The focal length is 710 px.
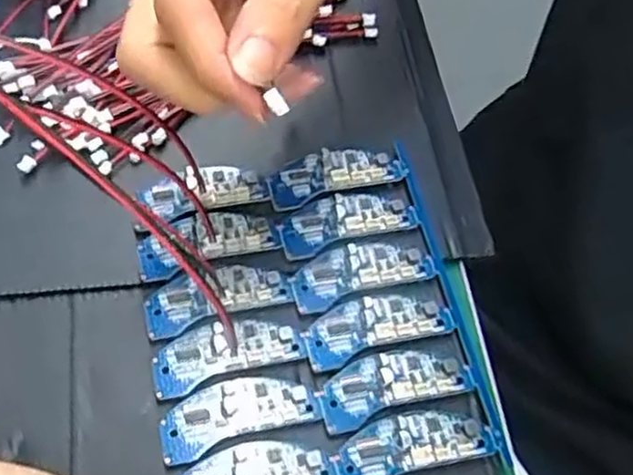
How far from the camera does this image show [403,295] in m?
0.318

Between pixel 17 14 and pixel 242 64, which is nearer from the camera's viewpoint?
pixel 242 64

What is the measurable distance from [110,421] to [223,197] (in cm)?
11.2

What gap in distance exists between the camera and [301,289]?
316 mm

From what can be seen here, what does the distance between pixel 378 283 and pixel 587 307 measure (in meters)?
0.167

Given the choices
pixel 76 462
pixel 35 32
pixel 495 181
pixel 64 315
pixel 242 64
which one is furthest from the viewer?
pixel 495 181

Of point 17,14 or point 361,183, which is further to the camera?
point 17,14

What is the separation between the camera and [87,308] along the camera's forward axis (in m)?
0.306

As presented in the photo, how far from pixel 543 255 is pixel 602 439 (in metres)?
0.115

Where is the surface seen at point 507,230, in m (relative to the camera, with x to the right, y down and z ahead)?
(0.114, -0.004, 0.433)

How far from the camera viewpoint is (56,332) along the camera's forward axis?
0.300 meters

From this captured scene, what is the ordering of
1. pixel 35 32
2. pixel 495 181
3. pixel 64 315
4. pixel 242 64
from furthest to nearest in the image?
pixel 495 181
pixel 35 32
pixel 64 315
pixel 242 64

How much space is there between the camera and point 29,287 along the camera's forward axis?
306 mm

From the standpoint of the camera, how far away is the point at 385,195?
0.342 meters

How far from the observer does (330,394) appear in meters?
0.294

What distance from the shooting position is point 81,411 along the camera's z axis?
28.5cm

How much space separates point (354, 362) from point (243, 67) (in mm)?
142

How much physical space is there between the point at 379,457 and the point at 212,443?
0.066m

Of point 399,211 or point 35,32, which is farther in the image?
point 35,32

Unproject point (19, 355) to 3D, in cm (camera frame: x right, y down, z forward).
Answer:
(-12.5, 4.9, 29.3)

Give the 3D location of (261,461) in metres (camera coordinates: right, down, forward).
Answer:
(-0.021, 0.087, 0.277)

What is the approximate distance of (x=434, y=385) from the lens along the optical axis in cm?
30.0

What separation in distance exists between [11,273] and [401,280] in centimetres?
17.3
